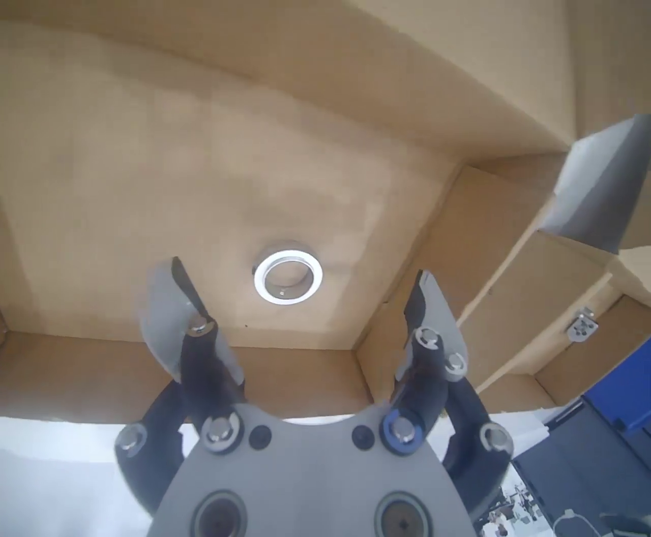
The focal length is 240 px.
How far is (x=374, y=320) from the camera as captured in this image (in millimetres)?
235

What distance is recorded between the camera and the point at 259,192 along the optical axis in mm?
152

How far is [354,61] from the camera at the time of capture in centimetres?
8.9

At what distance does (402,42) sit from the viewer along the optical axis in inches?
2.91

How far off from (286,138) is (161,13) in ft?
0.241

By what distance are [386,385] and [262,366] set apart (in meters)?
0.110

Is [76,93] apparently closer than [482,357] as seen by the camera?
Yes

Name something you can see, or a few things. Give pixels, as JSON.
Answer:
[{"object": "bracket", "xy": [582, 326]}, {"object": "silver ring", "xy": [289, 277]}]

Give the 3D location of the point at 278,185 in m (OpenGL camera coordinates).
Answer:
(-0.023, 0.052, -0.153)

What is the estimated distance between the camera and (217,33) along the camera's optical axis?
0.286 feet

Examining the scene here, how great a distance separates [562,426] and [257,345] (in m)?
5.289

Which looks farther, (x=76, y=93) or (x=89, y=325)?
(x=89, y=325)

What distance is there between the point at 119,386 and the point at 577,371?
0.615 metres

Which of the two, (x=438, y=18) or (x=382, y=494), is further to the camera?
(x=438, y=18)

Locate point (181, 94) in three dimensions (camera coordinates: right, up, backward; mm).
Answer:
(-67, 87, -117)

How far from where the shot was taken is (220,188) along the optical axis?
5.76 inches

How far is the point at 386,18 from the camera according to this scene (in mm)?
68

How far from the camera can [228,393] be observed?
0.223ft
